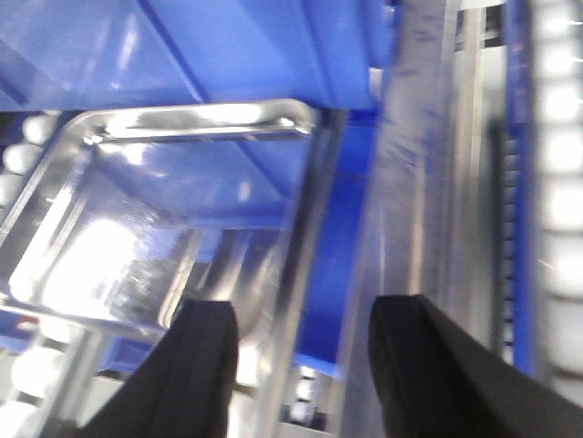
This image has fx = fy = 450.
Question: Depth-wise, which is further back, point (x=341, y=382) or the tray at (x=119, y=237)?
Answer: The tray at (x=119, y=237)

